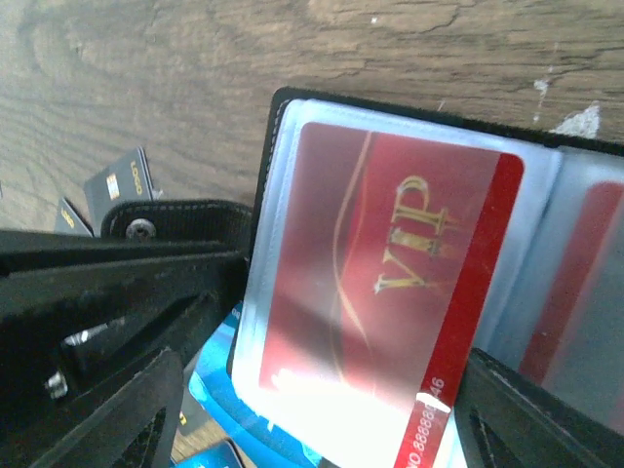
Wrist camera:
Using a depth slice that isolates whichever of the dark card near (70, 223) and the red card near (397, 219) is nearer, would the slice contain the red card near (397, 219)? yes
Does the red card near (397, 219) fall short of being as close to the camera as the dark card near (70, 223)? no
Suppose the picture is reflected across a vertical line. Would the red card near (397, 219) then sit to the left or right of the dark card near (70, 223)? left
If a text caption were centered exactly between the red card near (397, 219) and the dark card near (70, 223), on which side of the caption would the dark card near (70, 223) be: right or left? left
